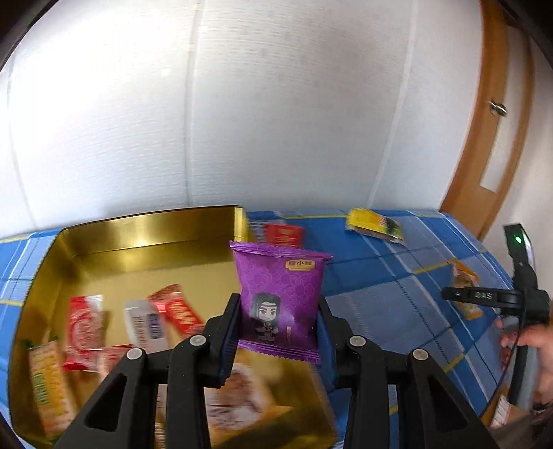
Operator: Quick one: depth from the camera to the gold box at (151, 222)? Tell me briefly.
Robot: Approximately 0.246m.
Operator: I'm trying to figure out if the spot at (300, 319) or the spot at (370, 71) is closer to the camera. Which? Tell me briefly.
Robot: The spot at (300, 319), I think.
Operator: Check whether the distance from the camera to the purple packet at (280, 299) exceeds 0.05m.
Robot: yep
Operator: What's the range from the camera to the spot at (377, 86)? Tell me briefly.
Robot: Depth: 0.324m.
